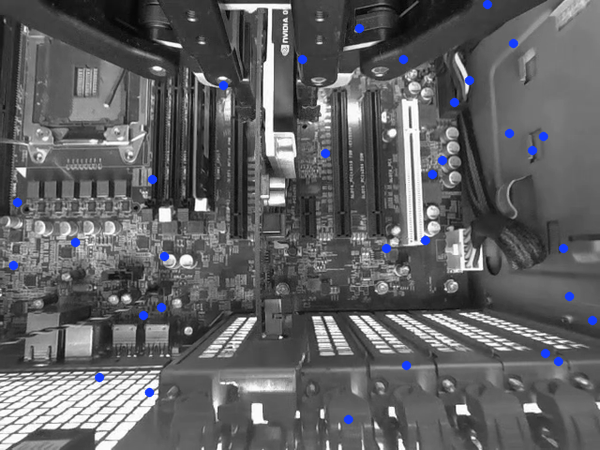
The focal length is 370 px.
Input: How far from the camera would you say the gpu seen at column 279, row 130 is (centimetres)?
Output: 13.1 cm.
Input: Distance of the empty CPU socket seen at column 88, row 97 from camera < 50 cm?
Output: Yes.
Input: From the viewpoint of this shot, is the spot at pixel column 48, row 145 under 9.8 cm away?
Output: No.
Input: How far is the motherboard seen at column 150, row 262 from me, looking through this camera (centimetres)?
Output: 21.9 cm.
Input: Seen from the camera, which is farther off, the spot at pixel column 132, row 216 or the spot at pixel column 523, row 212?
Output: The spot at pixel column 132, row 216.
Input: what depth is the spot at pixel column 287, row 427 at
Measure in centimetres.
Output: 10.2 cm.
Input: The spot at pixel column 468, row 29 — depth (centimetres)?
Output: 8.0 cm.
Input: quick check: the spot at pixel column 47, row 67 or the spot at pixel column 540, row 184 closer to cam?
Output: The spot at pixel column 540, row 184.
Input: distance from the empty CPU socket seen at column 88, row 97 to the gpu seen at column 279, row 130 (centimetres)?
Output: 16.2 cm.
